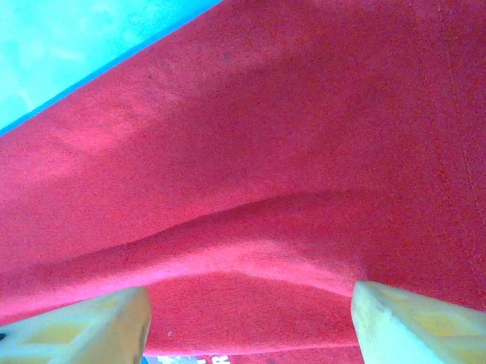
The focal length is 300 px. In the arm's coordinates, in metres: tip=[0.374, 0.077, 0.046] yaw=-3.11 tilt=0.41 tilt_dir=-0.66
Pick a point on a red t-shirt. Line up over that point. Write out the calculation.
Red t-shirt: pixel (285, 153)
Going straight down, the gripper lands at: (269, 266)
Offset right in the picture ≈ 0.005 m
Offset up in the picture ≈ 0.043 m
Picture right, in the arm's axes = (cos(yaw), sin(yaw)) = (cos(-3.11), sin(-3.11)) = (-1.000, -0.032)
Picture up, in the arm's axes = (-sin(yaw), cos(yaw)) = (0.032, -1.000)
Move = offset right × picture right + offset up × picture up = 0.005 × (-1.000, -0.032) + 0.043 × (0.032, -1.000) = (-0.004, -0.043) m
New position = tip + move = (0.374, 0.077) + (-0.004, -0.043) = (0.370, 0.034) m
Distance to move = √((-0.004)² + (-0.043)²) = 0.043 m
Lined up before the move (within 0.02 m)? 0.043 ≥ 0.02, so no
